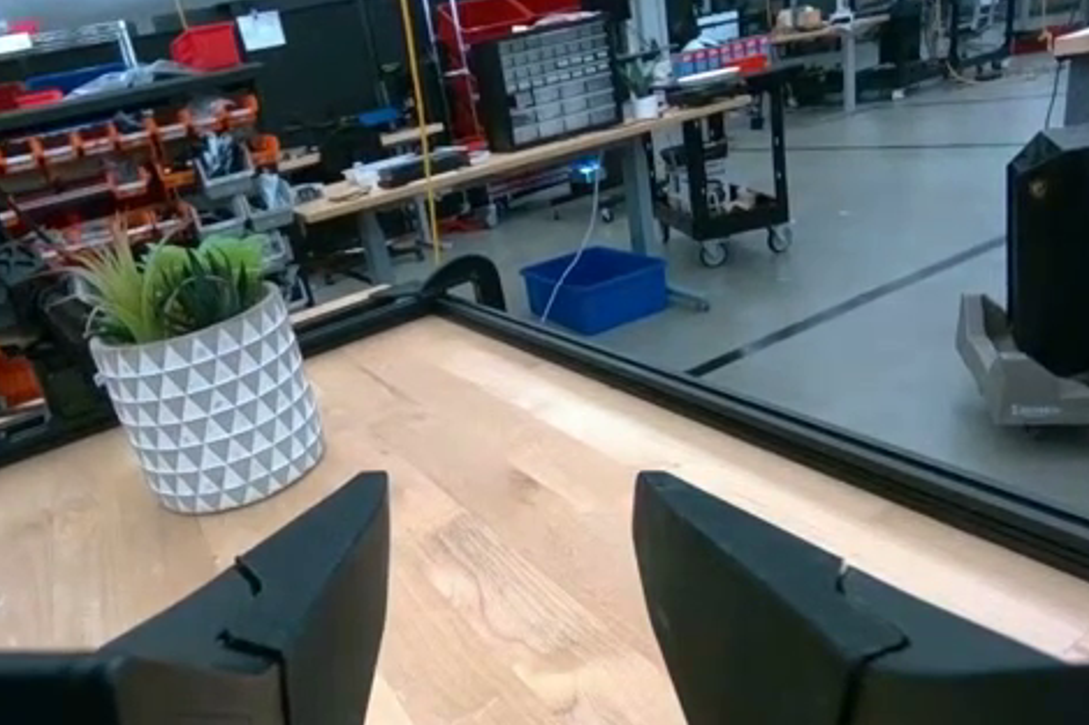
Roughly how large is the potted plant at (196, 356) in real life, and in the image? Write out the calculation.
True span ≈ 17.6 cm
Opposite edges: (161, 245), (244, 503)
Span in pixels = sqrt((244 - 161)^2 + (503 - 245)^2) = 271 px
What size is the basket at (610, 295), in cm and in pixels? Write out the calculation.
True span ≈ 51.5 cm
Opposite edges: (532, 308), (663, 270)
Span in pixels = sqrt((663 - 532)^2 + (308 - 270)^2) = 136 px
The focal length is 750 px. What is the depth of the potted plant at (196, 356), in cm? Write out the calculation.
Distance = focal length * true span / span in pixels = 750 * 17.6 / 271 = 48.7 cm
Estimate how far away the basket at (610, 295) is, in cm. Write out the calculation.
Distance = focal length * true span / span in pixels = 750 * 51.5 / 136 = 284.0 cm
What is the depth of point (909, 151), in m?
4.181
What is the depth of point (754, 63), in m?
2.888
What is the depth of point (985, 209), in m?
3.097
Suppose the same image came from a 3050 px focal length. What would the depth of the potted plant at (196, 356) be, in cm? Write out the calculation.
Distance = focal length * true span / span in pixels = 3050 * 17.6 / 271 = 198.1 cm
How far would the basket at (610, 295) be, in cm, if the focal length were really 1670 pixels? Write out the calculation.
Distance = focal length * true span / span in pixels = 1670 * 51.5 / 136 = 632.4 cm
